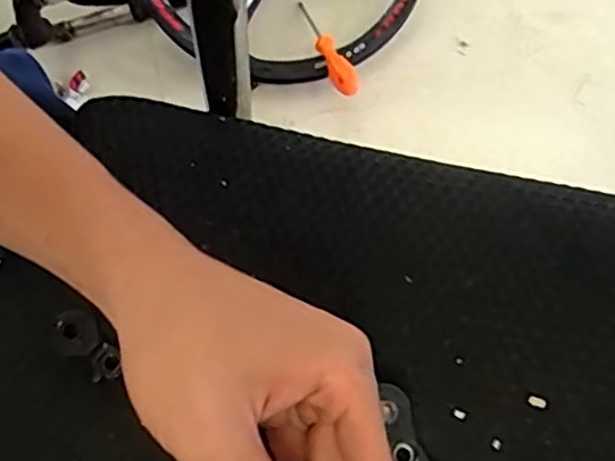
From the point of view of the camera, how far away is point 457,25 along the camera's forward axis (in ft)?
3.118

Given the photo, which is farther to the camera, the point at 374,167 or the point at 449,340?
the point at 374,167

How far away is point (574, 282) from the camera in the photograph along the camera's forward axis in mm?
350

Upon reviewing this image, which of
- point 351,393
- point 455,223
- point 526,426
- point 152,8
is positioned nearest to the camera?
point 351,393

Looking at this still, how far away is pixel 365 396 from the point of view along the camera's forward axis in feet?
0.804

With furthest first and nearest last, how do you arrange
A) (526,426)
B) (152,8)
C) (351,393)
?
(152,8)
(526,426)
(351,393)

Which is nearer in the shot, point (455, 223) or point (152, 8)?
point (455, 223)

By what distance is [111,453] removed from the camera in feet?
1.099

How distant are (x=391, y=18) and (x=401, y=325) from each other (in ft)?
2.181

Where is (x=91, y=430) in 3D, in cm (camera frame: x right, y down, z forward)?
(-10.2, 9.4, 34.0)

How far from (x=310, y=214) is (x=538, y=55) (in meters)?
0.678

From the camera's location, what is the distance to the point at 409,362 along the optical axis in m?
0.346

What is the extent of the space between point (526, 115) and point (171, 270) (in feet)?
2.473

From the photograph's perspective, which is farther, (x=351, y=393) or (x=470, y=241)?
(x=470, y=241)

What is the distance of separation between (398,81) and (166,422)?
29.91 inches

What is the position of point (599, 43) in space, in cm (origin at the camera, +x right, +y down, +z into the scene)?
(40.2, -25.7, 92.1)

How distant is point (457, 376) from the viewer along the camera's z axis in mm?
341

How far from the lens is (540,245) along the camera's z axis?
1.177ft

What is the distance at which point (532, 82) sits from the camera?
91.7 centimetres

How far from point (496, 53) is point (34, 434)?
78.3 centimetres

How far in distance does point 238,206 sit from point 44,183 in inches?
4.86

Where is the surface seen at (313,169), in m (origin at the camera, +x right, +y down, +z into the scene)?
(0.003, -0.034, 0.382)

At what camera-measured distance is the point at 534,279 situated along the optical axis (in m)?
0.351
